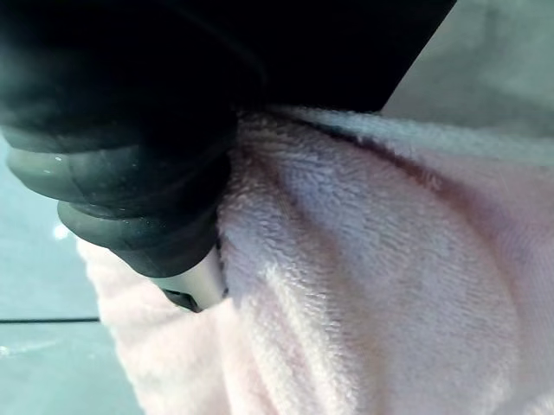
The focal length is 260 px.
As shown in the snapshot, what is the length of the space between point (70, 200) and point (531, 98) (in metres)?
0.19

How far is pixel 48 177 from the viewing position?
0.05 metres

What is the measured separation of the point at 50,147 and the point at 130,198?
0.58 inches

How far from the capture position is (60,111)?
1.43 inches

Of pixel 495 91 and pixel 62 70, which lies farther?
pixel 495 91

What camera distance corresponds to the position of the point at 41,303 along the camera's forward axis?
0.593 feet

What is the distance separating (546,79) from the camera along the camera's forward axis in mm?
122

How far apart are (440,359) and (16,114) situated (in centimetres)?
12.2

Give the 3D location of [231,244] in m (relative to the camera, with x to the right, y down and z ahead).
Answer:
(-0.010, 0.007, 0.065)

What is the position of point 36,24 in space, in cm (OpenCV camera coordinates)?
(-2.6, -2.2, 2.9)

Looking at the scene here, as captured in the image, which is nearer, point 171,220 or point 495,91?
point 171,220

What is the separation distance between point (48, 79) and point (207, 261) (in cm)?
4.5

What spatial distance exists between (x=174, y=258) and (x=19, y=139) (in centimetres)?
3.4

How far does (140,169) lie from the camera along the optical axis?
0.05 metres

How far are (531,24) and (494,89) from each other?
2.9cm

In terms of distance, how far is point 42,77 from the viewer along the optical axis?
0.03 meters

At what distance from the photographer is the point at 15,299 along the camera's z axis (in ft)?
0.59

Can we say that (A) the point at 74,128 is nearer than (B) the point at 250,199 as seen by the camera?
Yes

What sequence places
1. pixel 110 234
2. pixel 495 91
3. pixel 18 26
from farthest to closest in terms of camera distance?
pixel 495 91, pixel 110 234, pixel 18 26

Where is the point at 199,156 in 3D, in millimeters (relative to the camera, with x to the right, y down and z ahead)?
(-14, -13, 54)

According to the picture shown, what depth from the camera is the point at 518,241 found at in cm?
8.2

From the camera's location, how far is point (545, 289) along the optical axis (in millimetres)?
82

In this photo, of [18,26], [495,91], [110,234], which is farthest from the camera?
[495,91]
